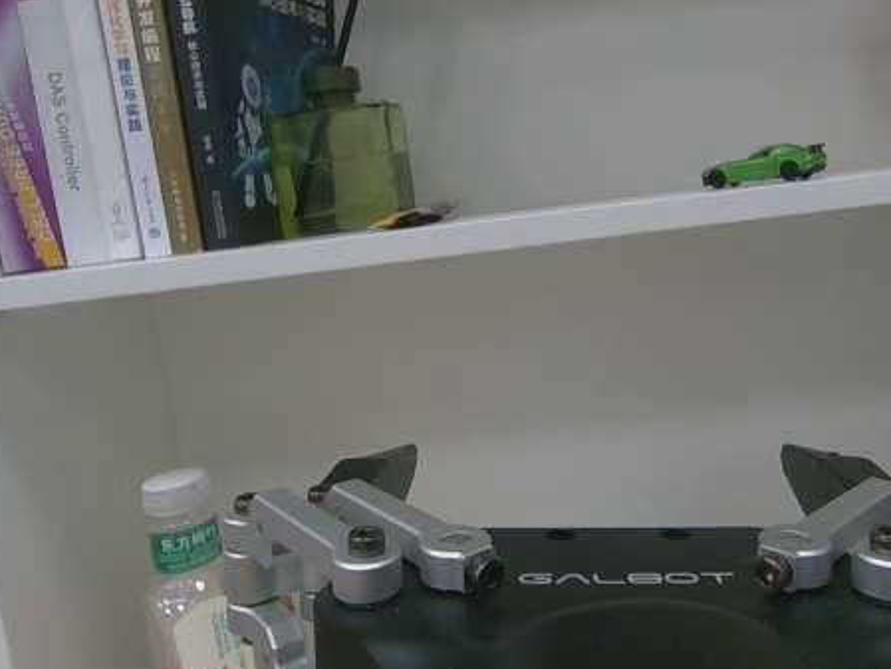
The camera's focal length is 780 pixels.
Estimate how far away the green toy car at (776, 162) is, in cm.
50.5
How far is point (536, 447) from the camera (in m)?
0.710
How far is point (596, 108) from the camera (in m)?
0.676
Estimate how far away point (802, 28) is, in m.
0.673
